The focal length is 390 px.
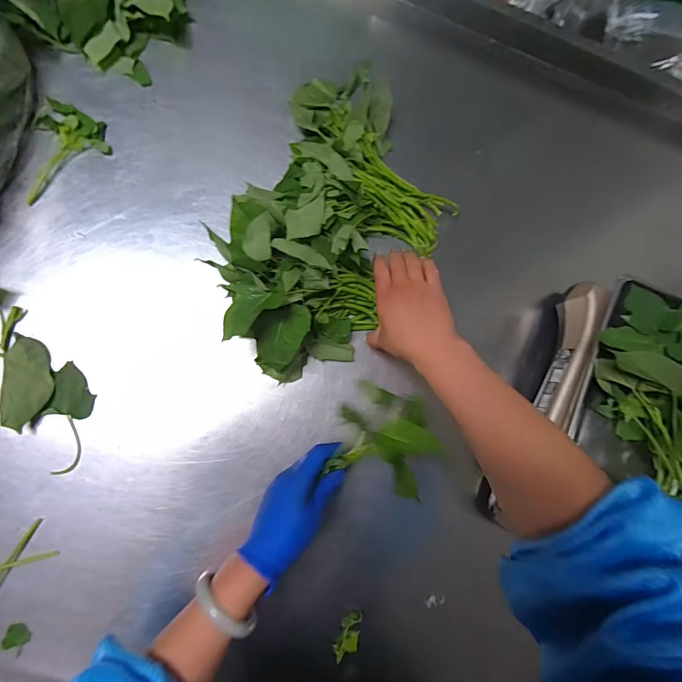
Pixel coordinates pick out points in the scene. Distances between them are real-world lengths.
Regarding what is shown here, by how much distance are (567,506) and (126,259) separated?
0.550m

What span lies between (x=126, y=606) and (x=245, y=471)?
20.8cm

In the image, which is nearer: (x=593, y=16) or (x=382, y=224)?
(x=382, y=224)

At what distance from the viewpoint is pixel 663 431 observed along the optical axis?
401mm

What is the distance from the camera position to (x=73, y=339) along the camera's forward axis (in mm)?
491

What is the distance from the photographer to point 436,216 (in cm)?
56.4

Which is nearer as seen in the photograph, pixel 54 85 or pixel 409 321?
pixel 409 321

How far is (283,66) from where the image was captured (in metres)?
0.565

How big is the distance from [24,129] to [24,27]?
4.53 inches

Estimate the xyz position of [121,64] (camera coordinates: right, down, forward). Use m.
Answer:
(-0.289, -0.362, 0.521)

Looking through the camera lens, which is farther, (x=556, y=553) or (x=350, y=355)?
(x=350, y=355)

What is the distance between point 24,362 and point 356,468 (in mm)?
439

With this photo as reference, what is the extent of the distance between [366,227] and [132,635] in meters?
0.591

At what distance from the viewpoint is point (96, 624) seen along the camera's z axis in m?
0.444

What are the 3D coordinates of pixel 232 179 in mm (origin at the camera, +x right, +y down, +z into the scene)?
(-149, -221, 539)

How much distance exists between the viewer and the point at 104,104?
20.49 inches

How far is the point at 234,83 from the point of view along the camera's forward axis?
0.551 m

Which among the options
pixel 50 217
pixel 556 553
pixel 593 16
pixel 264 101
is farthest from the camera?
pixel 593 16

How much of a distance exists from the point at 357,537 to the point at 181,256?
443 millimetres

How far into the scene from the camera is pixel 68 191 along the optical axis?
506 mm

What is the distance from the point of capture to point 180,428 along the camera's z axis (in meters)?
0.498

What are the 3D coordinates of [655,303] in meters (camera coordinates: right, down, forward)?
(0.343, -0.040, 0.434)

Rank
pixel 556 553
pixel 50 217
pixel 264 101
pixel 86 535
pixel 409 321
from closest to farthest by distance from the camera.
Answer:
pixel 556 553 → pixel 409 321 → pixel 86 535 → pixel 50 217 → pixel 264 101
